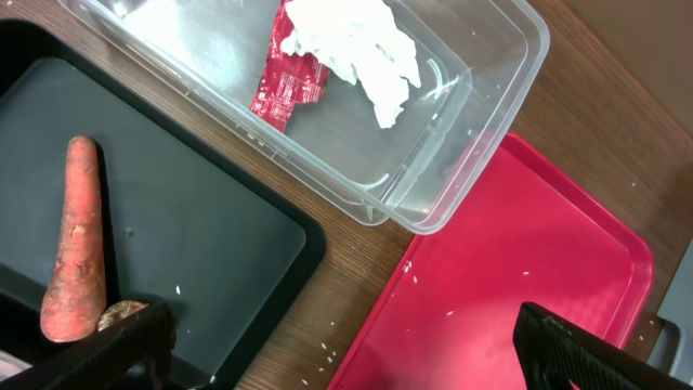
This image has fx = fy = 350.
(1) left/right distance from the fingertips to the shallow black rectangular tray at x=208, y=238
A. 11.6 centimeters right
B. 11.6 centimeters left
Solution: B. 11.6 centimeters left
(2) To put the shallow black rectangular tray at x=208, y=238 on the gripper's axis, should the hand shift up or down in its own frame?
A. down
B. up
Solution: A. down
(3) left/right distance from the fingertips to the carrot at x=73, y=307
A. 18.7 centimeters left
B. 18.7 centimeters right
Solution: A. 18.7 centimeters left
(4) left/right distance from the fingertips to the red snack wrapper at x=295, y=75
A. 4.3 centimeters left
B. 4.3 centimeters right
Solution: A. 4.3 centimeters left
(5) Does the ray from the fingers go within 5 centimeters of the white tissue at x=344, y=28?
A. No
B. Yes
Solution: A. No
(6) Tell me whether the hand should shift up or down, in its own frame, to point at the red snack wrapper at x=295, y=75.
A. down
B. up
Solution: B. up
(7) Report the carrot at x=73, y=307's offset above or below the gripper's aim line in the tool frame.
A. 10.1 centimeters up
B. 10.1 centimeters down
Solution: B. 10.1 centimeters down
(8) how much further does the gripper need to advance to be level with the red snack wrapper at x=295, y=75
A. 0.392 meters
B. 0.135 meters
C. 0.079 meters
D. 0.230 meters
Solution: D. 0.230 meters
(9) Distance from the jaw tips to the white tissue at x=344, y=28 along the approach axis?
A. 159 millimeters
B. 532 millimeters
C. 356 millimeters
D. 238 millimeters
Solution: D. 238 millimeters
